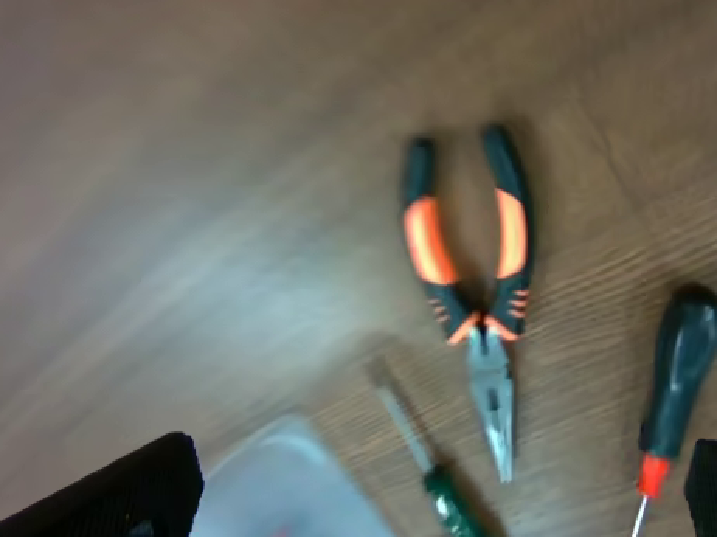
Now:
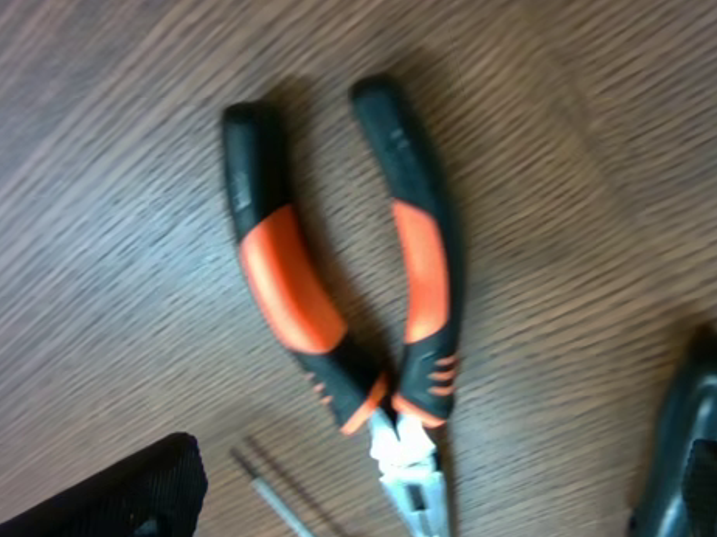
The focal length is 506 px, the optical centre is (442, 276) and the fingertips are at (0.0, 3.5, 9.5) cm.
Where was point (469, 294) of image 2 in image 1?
[537, 256]
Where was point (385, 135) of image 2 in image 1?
[496, 154]
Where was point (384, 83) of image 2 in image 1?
[499, 127]
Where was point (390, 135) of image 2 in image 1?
[499, 153]
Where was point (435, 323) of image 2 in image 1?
[516, 266]
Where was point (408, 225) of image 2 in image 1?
[505, 204]
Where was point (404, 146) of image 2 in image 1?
[506, 160]
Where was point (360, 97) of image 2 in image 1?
[484, 134]
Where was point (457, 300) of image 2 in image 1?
[530, 254]
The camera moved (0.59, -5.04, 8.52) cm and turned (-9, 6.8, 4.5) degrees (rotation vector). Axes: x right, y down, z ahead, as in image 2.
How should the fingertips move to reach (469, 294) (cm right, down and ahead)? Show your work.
Same point in image 1: (537, 256)
Lens distortion: small
With the camera's turn undone = (537, 256) rotated by (9, -6.8, -4.5) degrees = (472, 171)
Disparity in y = 171 - 294 = -123 px
Pixels from centre = 171 - 276 = -105 px
Depth = (focal length * move down - pixels from centre * move ahead) / disparity = (506 * (-5.04) - (-105) * 8.52) / (-123) = (-2550.24 - (-894.6)) / (-123) = -1655.64 / (-123) = 13.5 cm
Right of the camera = (x - centre x) * depth / focal length = (469 - 442) * 13.5 / 506 = 0.7 cm
Down from the camera = (y - centre y) * depth / focal length = (294 - 276) * 13.5 / 506 = 0.5 cm
Offset = (right, down, depth) - fingertips = (0.7, 0.5, 13.5) - (0.0, 3.5, 9.5) = (0.7, -3.0, 4.0) cm
Would closing now pinch that exact spot? no
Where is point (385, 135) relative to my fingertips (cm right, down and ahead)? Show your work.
Same point in image 1: (496, 154)
Lens distortion: small
With the camera's turn undone = (496, 154) rotated by (9, -6.8, -4.5) degrees = (424, 65)
Disparity in y = 65 - 135 = -70 px
Pixels from centre = 65 - 276 = -211 px
Depth = (focal length * move down - pixels from centre * move ahead) / disparity = (506 * (-5.04) - (-211) * 8.52) / (-70) = (-2550.24 - (-1797.72)) / (-70) = -752.52 / (-70) = 10.8 cm
Right of the camera = (x - centre x) * depth / focal length = (385 - 442) * 10.8 / 506 = -1.2 cm
Down from the camera = (y - centre y) * depth / focal length = (135 - 276) * 10.8 / 506 = -3.0 cm
Offset = (right, down, depth) - fingertips = (-1.2, -3.0, 10.8) - (0.0, 3.5, 9.5) = (-1.2, -6.5, 1.3) cm
Would closing now pinch that exact spot? no
